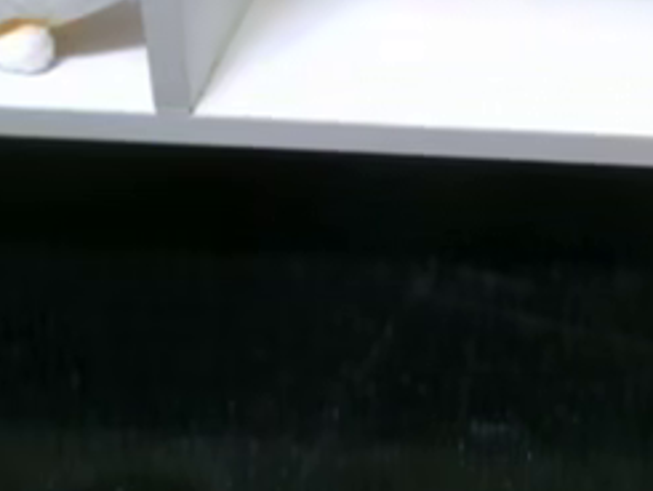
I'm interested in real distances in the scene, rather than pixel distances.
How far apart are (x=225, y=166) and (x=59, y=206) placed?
0.083 m

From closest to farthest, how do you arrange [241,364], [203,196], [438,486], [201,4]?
[438,486], [201,4], [241,364], [203,196]

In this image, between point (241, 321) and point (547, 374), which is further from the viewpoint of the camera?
point (241, 321)

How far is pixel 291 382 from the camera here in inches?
13.19

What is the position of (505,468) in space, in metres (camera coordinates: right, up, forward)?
(0.062, -0.076, 0.297)

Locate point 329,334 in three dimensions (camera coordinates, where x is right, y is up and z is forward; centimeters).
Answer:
(0.2, -3.6, 35.6)

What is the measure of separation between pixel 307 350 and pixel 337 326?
0.71 inches

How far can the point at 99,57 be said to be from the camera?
35.1cm

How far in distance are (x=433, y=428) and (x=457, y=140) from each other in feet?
0.338

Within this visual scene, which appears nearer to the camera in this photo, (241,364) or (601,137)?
(601,137)

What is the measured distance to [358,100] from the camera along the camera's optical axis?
0.321 m

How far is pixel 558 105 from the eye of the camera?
31.5 centimetres

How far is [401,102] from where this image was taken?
0.319m

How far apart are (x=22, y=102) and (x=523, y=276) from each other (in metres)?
0.214

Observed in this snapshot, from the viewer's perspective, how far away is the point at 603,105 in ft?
1.032

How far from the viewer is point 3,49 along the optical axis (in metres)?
0.337

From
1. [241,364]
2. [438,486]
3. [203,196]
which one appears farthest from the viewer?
[203,196]

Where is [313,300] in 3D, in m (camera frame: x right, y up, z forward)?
(-0.005, -0.023, 0.374)

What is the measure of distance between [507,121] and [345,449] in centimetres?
12.9

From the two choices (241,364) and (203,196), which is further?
(203,196)

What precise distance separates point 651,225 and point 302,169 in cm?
17.9

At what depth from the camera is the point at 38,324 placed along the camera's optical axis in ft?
1.206

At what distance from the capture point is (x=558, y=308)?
36.3 cm
